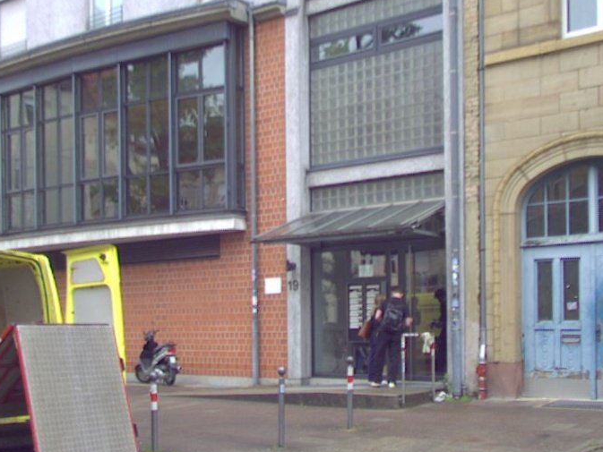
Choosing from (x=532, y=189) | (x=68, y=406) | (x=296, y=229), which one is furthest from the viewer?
(x=296, y=229)

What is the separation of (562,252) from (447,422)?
370 centimetres

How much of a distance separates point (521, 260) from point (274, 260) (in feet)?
16.1

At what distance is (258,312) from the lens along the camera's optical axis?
17.5 m

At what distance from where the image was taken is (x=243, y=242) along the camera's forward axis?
706 inches

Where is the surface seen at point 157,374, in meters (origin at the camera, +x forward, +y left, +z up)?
(17.83, 2.92, -2.93)

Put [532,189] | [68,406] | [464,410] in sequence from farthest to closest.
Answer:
[532,189] > [464,410] > [68,406]

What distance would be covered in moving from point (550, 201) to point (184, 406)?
7.55 metres

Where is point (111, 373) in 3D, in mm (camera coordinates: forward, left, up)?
(9125, 1978, -1495)

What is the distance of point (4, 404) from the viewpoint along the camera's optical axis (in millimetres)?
9392

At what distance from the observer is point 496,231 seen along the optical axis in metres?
14.7

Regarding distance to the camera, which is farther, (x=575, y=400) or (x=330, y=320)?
(x=330, y=320)

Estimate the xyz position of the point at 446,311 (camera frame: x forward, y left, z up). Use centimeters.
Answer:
(1762, -282, -167)

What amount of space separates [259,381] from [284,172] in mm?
4001

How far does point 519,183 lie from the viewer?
14598 millimetres

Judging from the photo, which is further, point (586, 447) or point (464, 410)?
point (464, 410)

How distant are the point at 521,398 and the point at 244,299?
597 cm

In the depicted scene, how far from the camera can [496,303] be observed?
14.6m

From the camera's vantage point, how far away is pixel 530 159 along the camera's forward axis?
14484mm

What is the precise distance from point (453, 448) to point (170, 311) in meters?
10.0

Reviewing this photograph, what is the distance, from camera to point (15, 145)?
82.4ft

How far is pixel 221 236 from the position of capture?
60.0ft

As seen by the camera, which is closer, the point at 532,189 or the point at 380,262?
the point at 532,189
